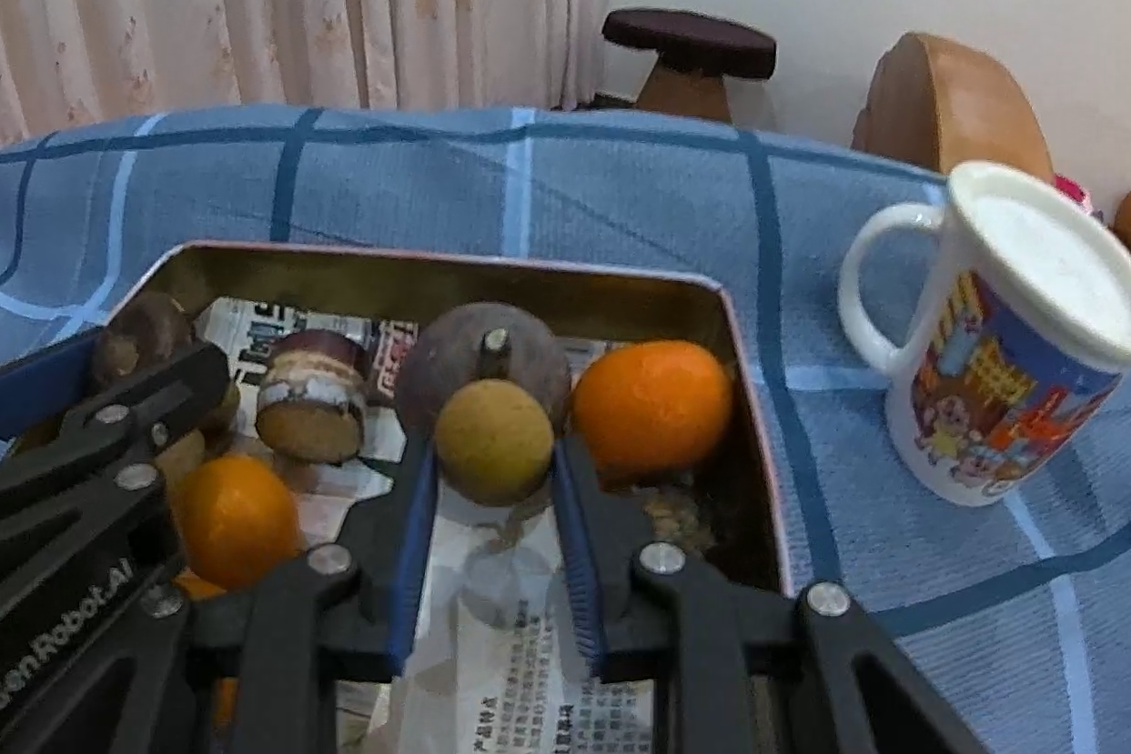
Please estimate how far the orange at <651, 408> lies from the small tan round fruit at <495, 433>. 49mm or so.
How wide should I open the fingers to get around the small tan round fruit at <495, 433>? roughly 27mm
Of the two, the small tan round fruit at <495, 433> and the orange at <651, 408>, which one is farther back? The orange is the more distant one.
